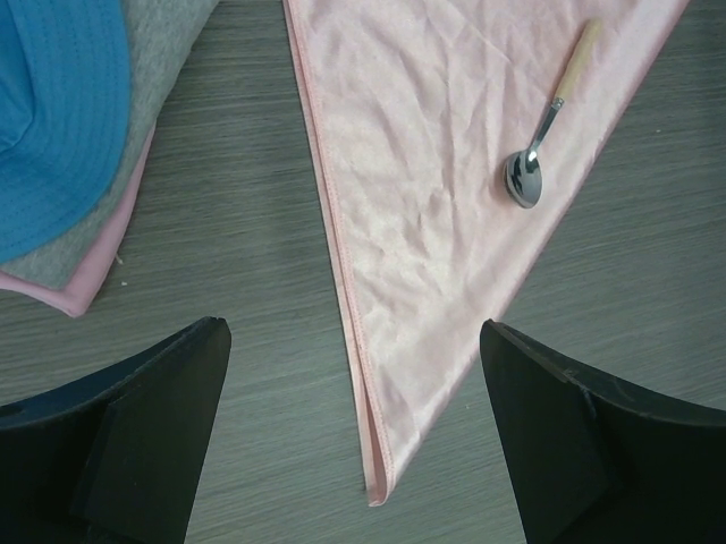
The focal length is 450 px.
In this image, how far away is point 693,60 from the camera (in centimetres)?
39.0

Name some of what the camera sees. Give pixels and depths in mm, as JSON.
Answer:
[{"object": "spoon", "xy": [524, 178], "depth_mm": 348}, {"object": "napkin", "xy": [420, 217], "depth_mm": 334}]

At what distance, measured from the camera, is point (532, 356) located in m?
0.11

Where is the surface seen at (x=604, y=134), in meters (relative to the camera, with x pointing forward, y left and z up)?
(0.369, -0.201, 0.117)

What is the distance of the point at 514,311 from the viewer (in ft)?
1.18

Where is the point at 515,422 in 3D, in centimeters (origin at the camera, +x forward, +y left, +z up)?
(11.7, -4.0, -3.9)

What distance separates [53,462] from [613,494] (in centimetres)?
8.7

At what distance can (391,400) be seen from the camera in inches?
13.32

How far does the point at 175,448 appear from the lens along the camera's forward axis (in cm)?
10.6

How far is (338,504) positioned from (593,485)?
29.5cm

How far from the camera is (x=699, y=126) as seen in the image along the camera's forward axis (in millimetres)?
397

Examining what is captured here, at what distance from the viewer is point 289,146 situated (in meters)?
0.31

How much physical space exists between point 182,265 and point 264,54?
0.15 meters

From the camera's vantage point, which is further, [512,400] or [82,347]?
[82,347]

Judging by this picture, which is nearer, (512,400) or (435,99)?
(512,400)

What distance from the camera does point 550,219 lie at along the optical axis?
14.24 inches

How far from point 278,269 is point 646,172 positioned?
1.070 ft

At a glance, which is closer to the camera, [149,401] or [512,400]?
[149,401]
